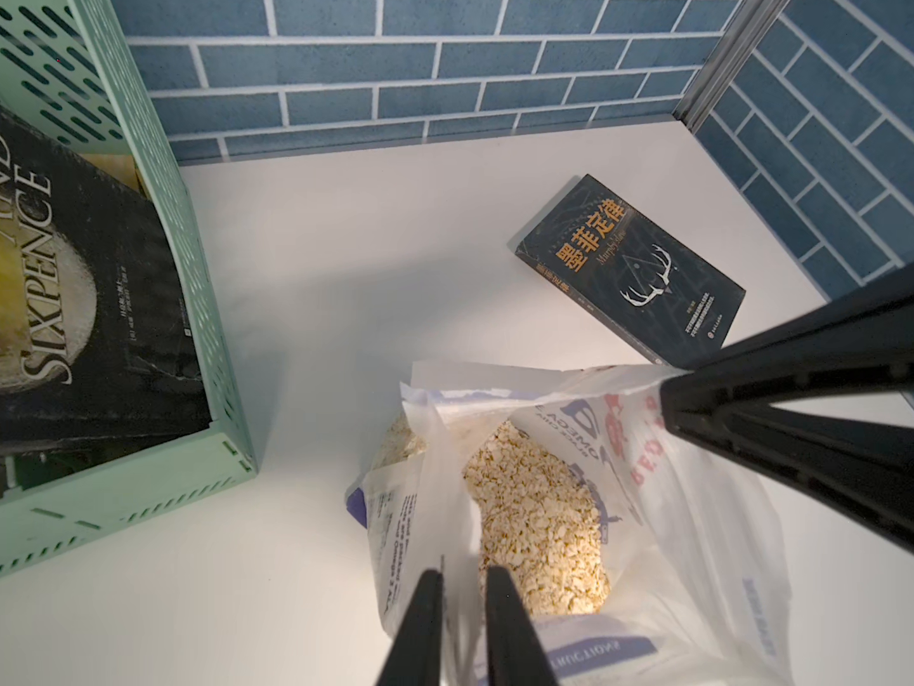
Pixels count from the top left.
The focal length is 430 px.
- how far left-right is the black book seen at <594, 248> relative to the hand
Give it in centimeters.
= right by 13.2
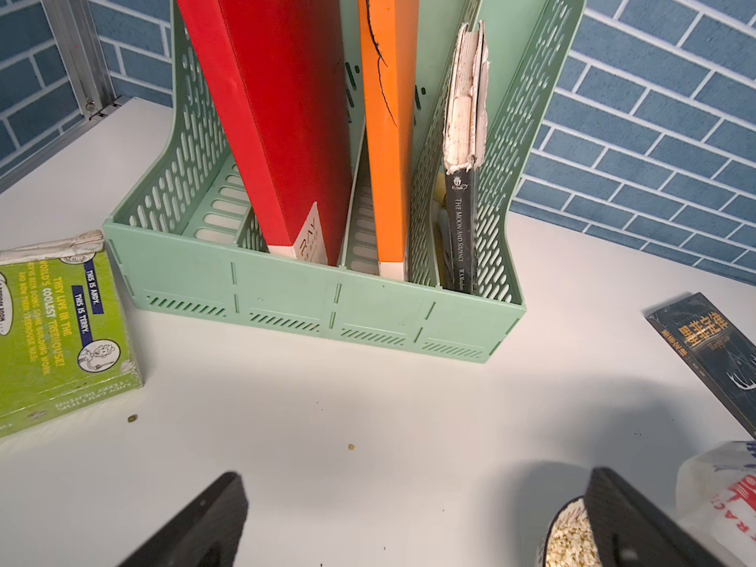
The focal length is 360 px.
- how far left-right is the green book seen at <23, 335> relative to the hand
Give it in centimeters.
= left by 26.6
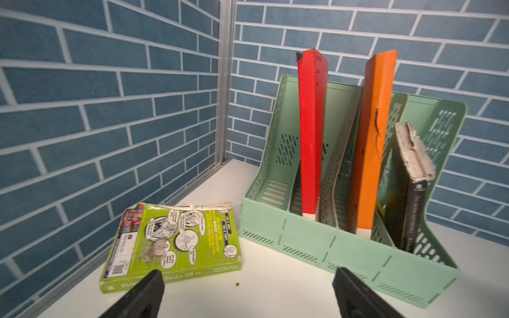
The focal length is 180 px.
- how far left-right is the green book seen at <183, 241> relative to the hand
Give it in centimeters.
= left by 10.8
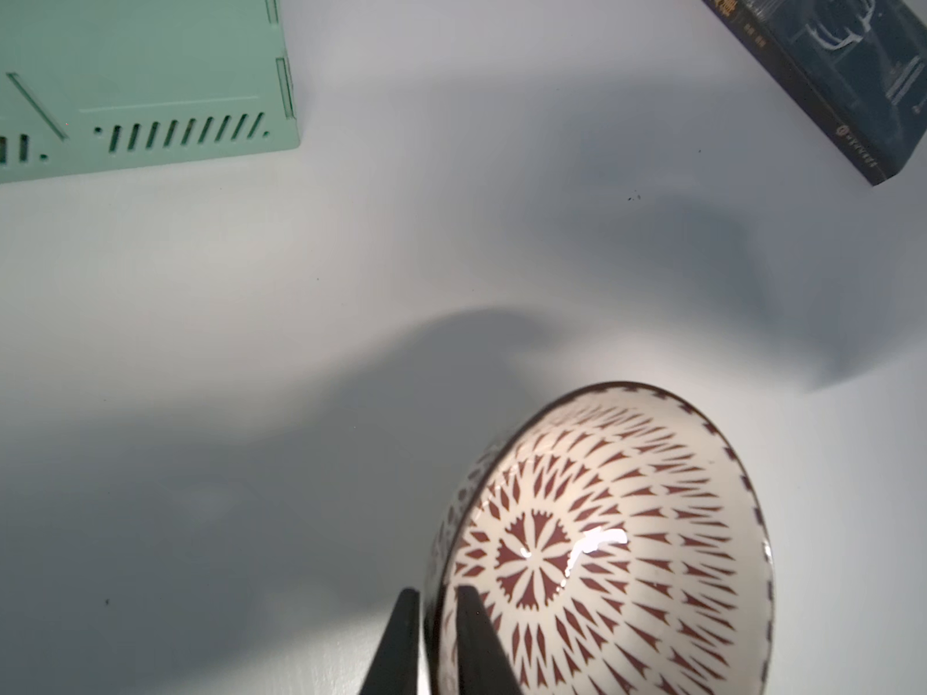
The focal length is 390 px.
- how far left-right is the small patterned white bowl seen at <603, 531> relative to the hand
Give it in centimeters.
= right by 6.0
